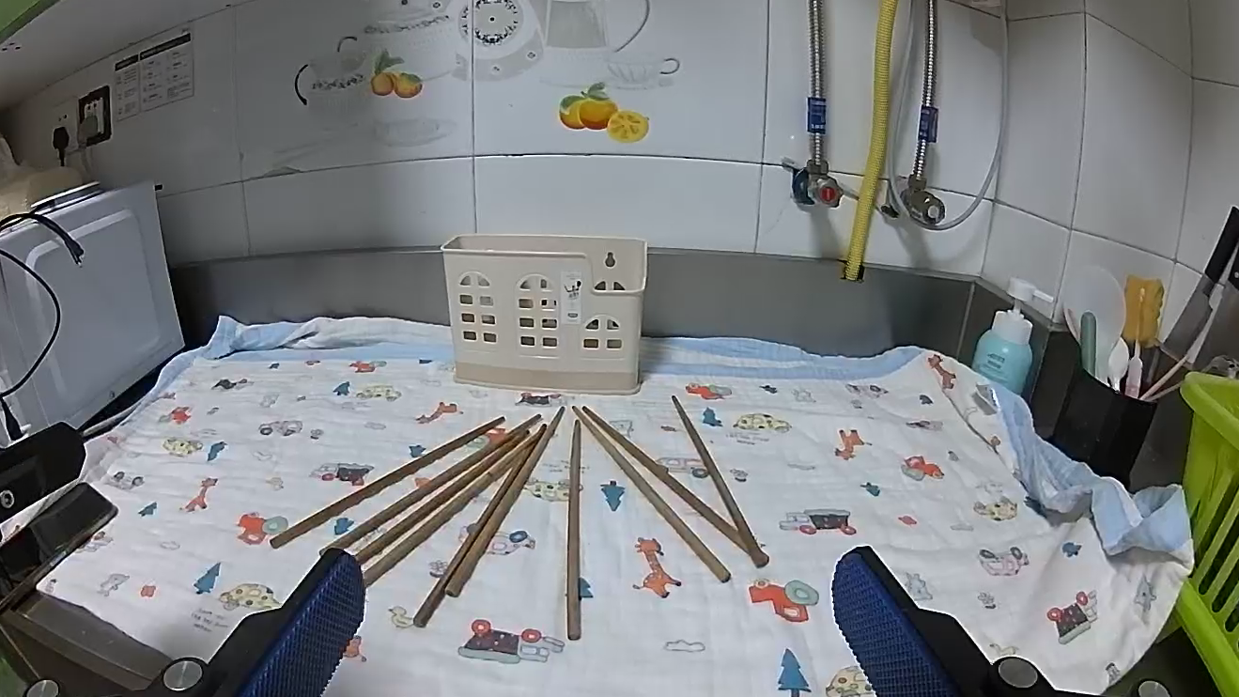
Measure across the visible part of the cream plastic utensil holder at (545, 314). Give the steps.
Actual size ~ 18.8 cm
Opposite edges: (450, 309), (641, 317)
Apparent size = sqrt((641 - 450)**2 + (317 - 309)**2) = 191 px
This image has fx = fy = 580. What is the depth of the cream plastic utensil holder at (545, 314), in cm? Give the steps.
Distance = focal length * actual size / apparent size = 580 * 18.8 / 191 = 57.1 cm
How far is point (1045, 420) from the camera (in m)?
0.481
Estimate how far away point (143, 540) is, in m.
0.346
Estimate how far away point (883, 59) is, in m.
0.485
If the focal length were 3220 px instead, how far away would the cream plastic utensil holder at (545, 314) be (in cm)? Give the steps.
Distance = focal length * actual size / apparent size = 3220 * 18.8 / 191 = 316.9 cm
